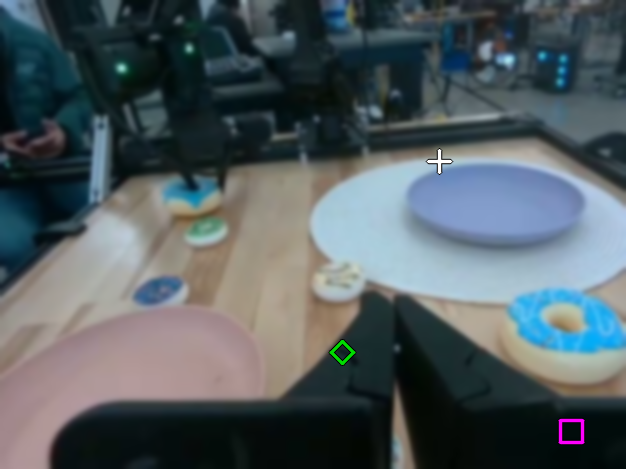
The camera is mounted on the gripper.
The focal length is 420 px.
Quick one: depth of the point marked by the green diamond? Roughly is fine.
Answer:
7 cm
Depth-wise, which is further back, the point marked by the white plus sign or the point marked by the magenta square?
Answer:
the point marked by the white plus sign
